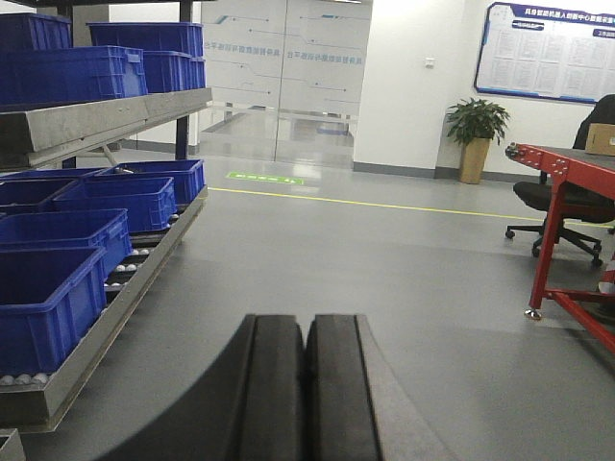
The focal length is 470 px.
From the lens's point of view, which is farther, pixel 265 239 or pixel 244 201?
pixel 244 201

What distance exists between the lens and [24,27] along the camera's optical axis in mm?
1652

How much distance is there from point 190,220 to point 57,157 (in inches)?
54.89

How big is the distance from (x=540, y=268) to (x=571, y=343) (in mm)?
357

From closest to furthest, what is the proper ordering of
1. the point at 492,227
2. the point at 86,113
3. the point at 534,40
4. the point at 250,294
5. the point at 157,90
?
the point at 86,113
the point at 157,90
the point at 250,294
the point at 492,227
the point at 534,40

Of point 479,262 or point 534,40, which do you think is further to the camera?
point 534,40

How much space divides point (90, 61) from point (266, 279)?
1.379 metres

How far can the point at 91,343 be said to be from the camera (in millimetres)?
1140

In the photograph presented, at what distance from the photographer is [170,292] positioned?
2.166 meters

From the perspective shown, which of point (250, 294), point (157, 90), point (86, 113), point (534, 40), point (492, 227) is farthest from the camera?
point (534, 40)

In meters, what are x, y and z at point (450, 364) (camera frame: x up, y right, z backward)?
(-0.587, 0.574, -1.814)

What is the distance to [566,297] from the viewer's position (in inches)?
86.69

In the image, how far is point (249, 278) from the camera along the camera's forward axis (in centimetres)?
238.7

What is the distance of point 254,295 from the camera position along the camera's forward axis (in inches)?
87.09

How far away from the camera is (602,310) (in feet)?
7.594

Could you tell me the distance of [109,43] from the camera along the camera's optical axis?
2.163m

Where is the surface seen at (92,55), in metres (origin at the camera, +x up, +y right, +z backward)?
(0.427, -0.567, -1.301)

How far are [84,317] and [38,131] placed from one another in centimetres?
53.4

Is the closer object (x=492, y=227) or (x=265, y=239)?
(x=265, y=239)

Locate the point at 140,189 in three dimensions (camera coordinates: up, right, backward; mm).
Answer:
(96, -722, -2157)

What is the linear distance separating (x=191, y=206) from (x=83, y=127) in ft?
4.235

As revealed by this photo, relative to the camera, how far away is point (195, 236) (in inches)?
114.03

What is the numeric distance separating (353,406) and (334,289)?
230.6cm
